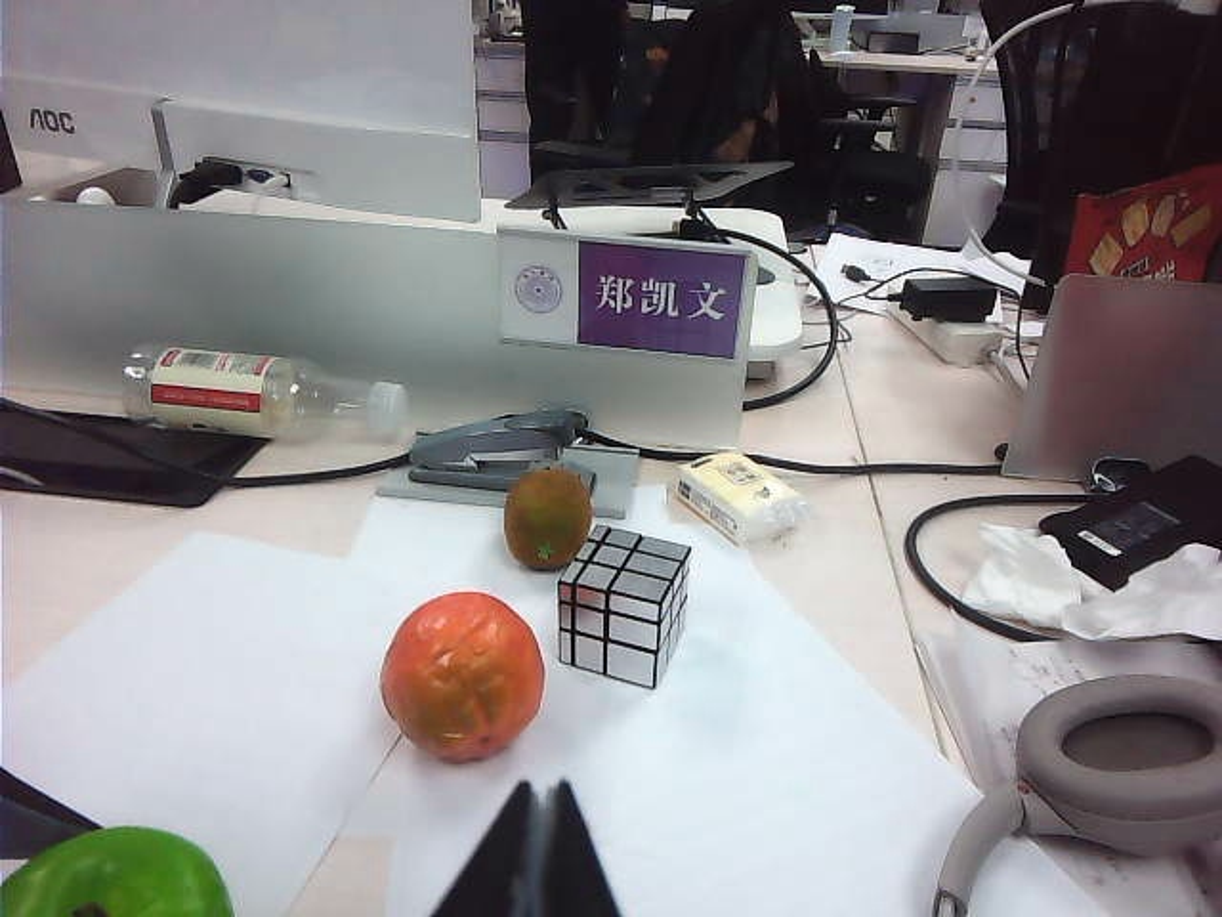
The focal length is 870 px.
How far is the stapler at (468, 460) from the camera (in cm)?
64.3
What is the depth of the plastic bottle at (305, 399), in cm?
64.0
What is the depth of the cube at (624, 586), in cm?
47.1
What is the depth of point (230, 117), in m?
0.77
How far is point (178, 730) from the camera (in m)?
0.43
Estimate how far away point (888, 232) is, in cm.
354.7
